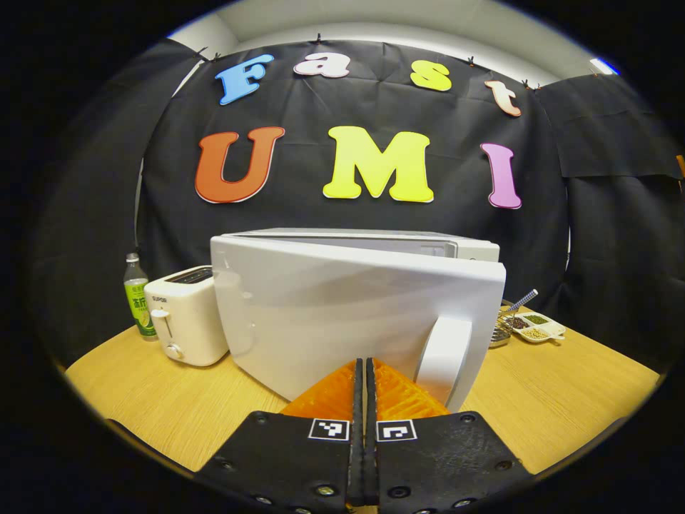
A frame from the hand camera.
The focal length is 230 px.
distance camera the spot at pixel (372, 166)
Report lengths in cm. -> The spot at pixel (372, 166) is at a depth of 64.1 cm.
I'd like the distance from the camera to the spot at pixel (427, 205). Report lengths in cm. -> The spot at pixel (427, 205) lies at roughly 64.6 cm from the camera.
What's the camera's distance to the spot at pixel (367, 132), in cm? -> Relative to the camera, the spot at pixel (367, 132) sits at a depth of 63.5 cm.
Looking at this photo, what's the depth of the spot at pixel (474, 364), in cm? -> Relative to the camera, the spot at pixel (474, 364) sits at a depth of 12.0 cm.
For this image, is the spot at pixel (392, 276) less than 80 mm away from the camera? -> nope
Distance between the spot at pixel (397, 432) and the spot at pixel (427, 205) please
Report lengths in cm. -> The distance from the spot at pixel (397, 432) to the spot at pixel (427, 205) is 68.3 cm.
